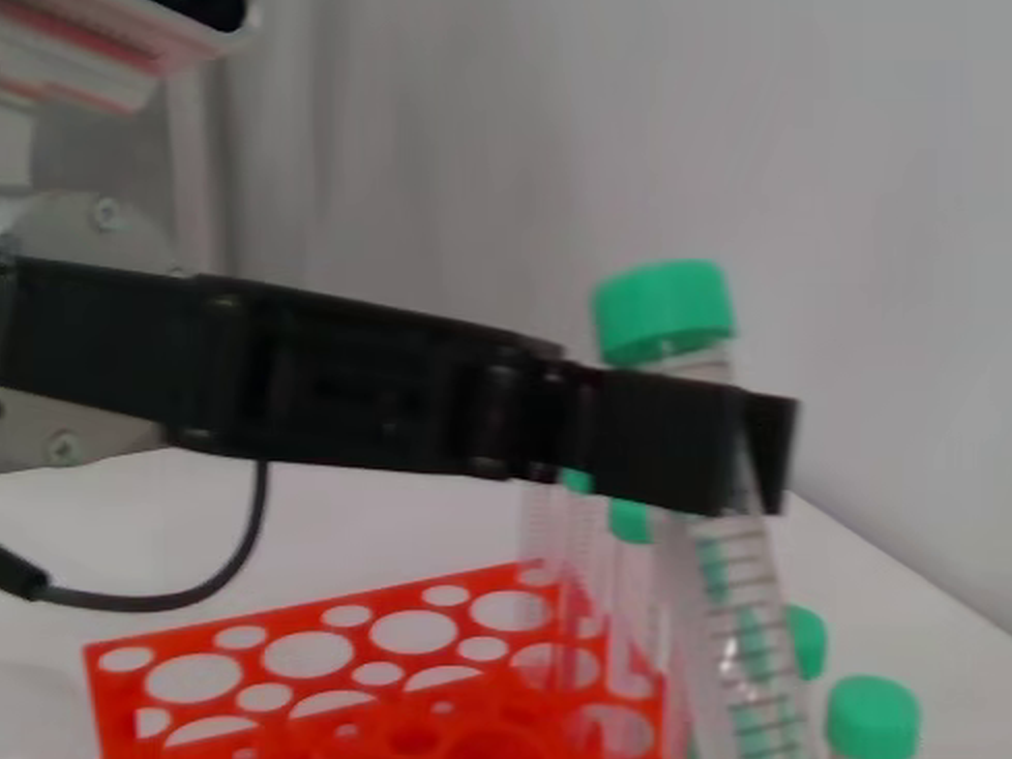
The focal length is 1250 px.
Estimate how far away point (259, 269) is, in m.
1.371
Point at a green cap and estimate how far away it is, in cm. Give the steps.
Position in the image: (872, 726)
Opposite edges: (826, 721), (919, 721)
Span in pixels = 919 - 826 = 93 px
Physical span ≈ 2.0 cm
Distance from the camera = focal length × physical span / span in pixels = 1250 × 2.0 / 93 = 26.9 cm
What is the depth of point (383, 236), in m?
1.069
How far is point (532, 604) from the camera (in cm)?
45.0
